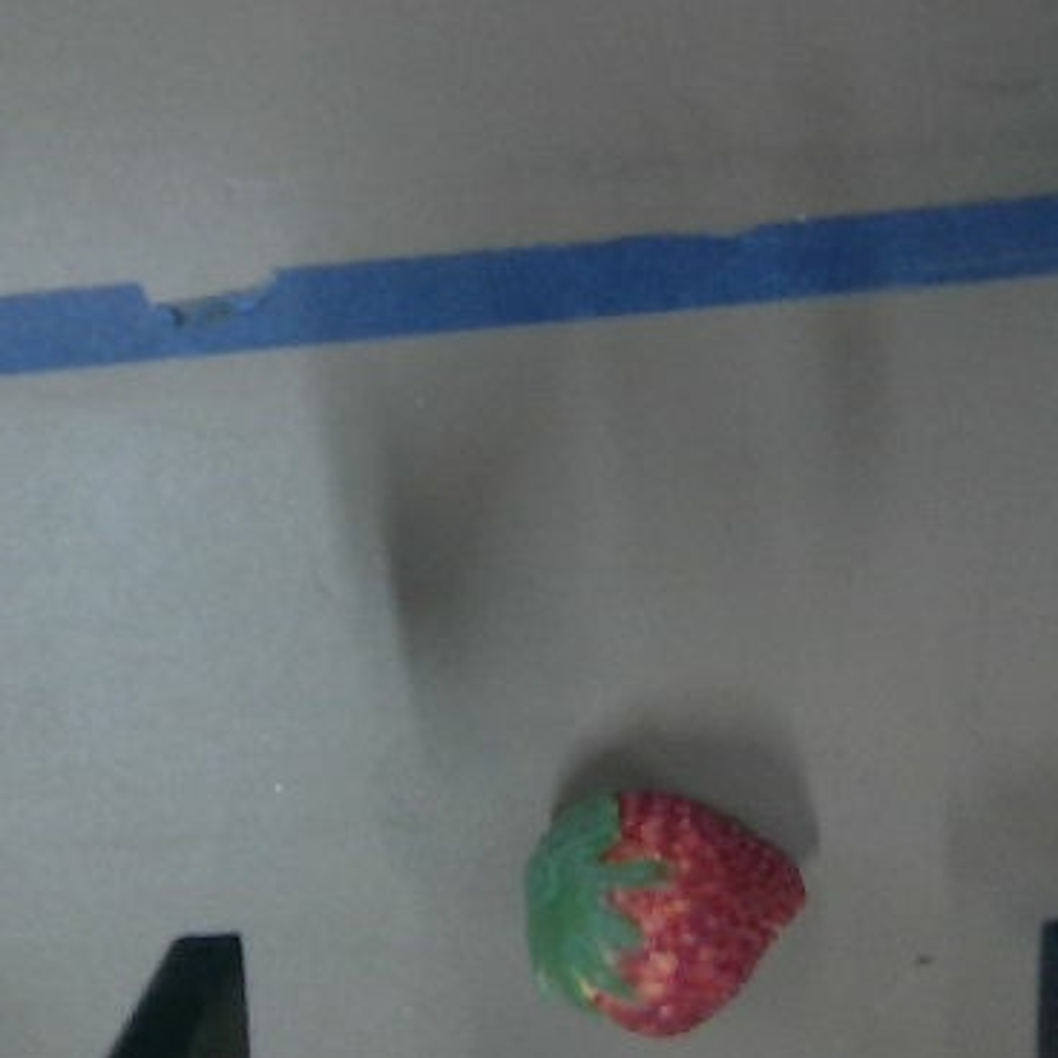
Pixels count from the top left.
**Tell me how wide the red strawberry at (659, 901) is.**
3.2 cm

